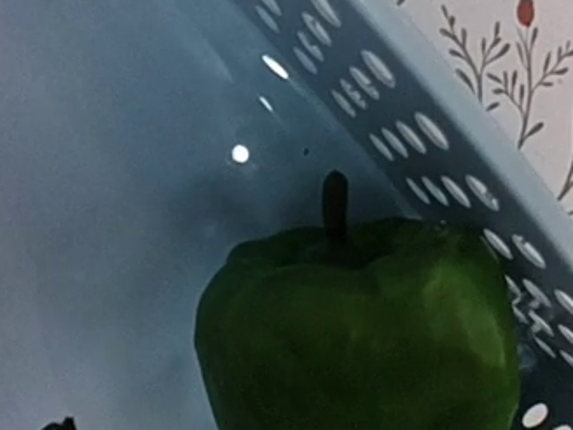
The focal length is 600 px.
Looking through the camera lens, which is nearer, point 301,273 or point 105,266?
point 301,273

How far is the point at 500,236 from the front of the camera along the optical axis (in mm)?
113

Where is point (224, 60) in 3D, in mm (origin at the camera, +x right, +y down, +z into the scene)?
(-18, -45, 169)

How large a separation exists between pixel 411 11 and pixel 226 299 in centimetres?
10.6

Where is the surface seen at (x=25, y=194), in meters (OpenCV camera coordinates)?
(-0.081, -0.005, 0.173)

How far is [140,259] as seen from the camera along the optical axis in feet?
0.573

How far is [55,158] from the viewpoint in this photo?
0.172 metres

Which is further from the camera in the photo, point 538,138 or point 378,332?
point 538,138

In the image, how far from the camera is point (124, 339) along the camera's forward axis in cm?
17.7

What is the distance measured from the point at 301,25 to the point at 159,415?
0.411 feet

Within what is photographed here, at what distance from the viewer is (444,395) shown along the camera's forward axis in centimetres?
10.8

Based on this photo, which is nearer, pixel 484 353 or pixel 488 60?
pixel 484 353

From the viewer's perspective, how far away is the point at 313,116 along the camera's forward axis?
17.1cm

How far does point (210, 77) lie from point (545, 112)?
10.4cm

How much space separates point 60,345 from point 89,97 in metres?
0.077

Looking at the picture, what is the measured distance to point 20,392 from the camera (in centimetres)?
17.9

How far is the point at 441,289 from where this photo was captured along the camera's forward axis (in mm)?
106

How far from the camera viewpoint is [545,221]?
0.092 m

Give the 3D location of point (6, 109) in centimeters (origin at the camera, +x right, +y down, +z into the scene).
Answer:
(-8.8, -3.1, 17.1)

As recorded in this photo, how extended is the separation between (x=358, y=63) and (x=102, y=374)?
4.98 inches

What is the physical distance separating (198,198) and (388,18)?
0.097 meters
